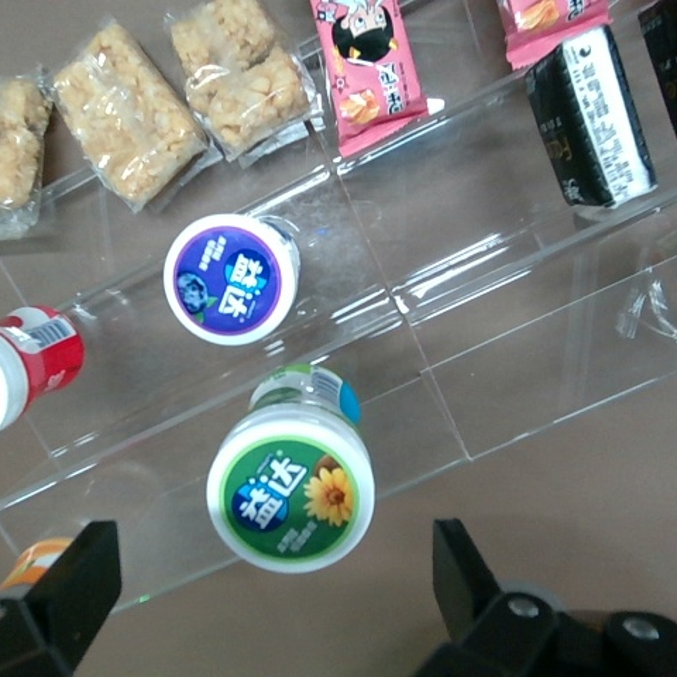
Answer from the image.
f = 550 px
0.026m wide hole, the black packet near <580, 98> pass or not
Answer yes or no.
No.
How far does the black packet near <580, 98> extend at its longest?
Probably 0.072m.
